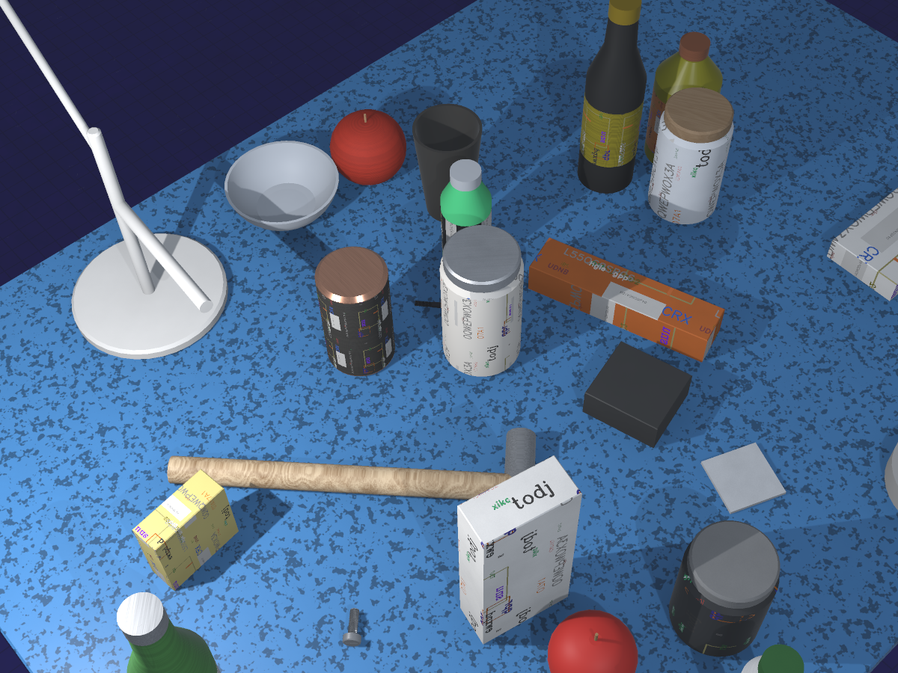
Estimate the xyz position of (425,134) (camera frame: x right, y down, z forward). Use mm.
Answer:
(-24, -206, 1246)

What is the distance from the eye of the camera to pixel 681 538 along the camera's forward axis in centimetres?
107.0

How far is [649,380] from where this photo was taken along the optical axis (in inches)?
44.43

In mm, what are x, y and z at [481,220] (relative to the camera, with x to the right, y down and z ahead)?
(32, -113, 1188)

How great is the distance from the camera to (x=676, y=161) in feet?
3.97

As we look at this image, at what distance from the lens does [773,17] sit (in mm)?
1475

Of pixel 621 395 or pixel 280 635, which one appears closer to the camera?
pixel 280 635

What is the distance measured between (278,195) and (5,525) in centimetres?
44.3

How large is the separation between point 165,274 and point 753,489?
0.61 metres

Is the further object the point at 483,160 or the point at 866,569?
the point at 483,160

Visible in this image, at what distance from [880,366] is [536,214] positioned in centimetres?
37.7

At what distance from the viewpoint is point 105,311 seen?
1213 millimetres

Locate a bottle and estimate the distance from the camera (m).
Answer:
[613, 104], 1.208 m

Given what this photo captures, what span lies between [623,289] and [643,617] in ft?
1.06

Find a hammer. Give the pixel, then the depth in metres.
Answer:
[358,475], 1.084 metres

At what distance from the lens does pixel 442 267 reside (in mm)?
1092

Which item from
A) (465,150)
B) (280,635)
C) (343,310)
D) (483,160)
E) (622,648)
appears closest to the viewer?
(622,648)

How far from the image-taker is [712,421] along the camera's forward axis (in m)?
1.14

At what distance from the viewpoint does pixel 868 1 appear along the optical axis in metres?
2.75
